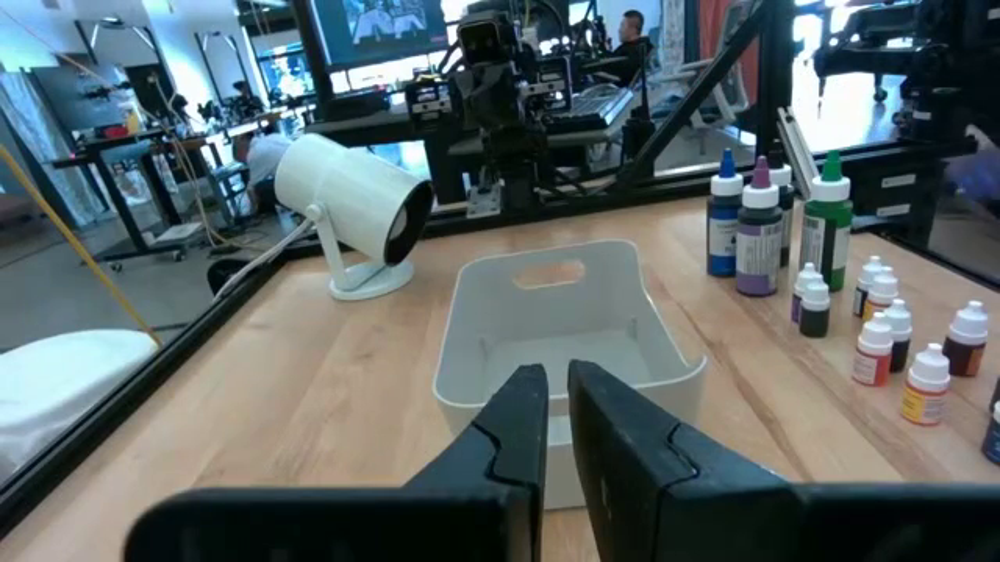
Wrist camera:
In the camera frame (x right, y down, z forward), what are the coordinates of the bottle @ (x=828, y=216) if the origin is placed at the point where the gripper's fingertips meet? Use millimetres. (251, -75, 294)
